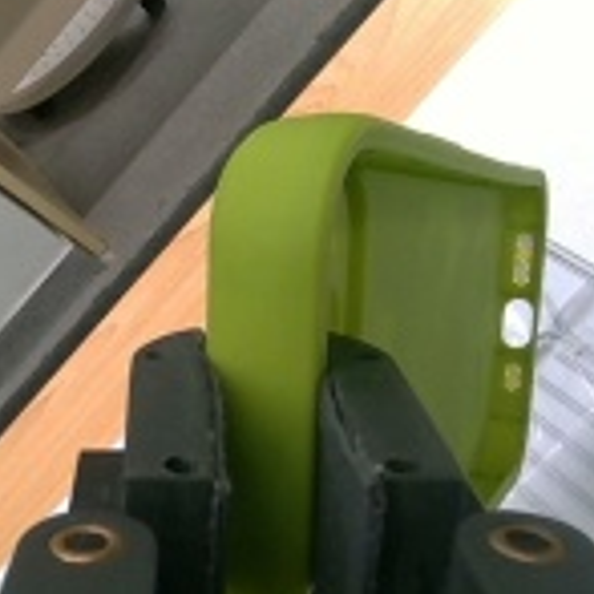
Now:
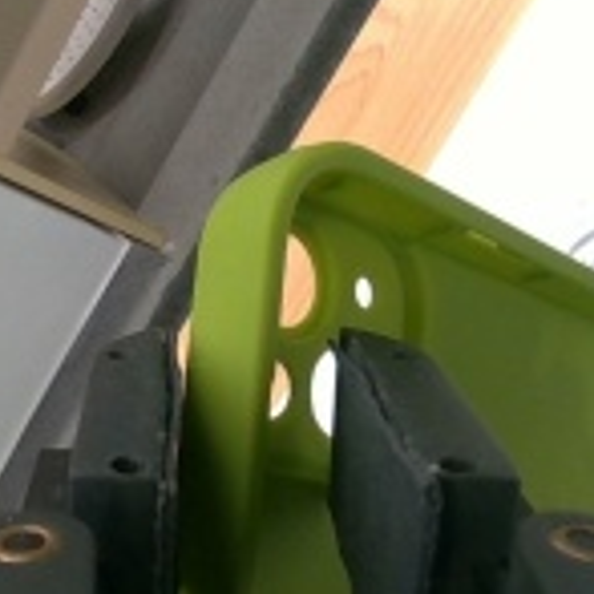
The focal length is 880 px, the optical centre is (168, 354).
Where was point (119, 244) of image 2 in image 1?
[62, 245]
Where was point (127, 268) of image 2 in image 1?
[65, 269]
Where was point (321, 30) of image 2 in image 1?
[284, 85]
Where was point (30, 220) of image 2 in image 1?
out of view
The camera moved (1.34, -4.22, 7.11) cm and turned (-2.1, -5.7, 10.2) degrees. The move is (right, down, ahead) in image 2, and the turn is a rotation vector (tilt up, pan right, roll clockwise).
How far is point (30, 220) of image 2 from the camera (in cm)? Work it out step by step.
Same point in image 1: out of view, so can't triangulate
Estimated depth ≈ 135.3 cm
